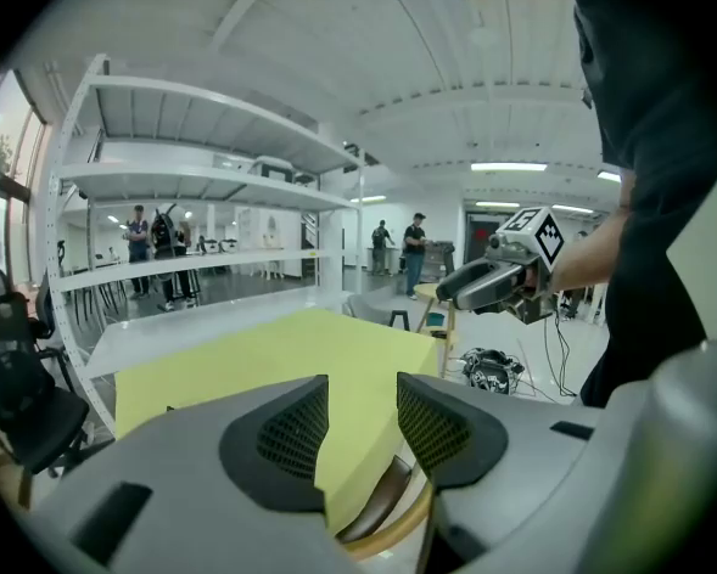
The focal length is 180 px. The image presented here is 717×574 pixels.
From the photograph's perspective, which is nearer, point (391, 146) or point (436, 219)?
point (391, 146)

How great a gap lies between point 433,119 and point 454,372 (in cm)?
313.6

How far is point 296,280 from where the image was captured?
13.276ft

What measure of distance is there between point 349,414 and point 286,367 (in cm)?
21.5

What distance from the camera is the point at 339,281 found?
221.1 centimetres

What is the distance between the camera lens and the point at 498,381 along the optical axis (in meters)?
1.150

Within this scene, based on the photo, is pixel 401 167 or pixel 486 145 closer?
pixel 486 145

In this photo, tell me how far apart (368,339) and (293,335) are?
10.22 inches

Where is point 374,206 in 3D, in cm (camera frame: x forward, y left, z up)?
(517.9, -46.7, 240.3)

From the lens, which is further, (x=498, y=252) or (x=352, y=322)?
(x=352, y=322)

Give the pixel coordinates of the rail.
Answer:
(393, 528)

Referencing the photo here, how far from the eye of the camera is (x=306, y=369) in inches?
17.34

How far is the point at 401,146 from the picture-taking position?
276.4 cm

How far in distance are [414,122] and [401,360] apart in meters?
3.065

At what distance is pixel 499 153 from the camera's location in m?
2.363

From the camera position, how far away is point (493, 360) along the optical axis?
1501mm

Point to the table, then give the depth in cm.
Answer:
(293, 358), 48.7 cm

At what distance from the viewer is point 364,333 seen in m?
0.642

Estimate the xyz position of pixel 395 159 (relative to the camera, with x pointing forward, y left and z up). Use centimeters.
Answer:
(304.4, -68.7, 241.3)
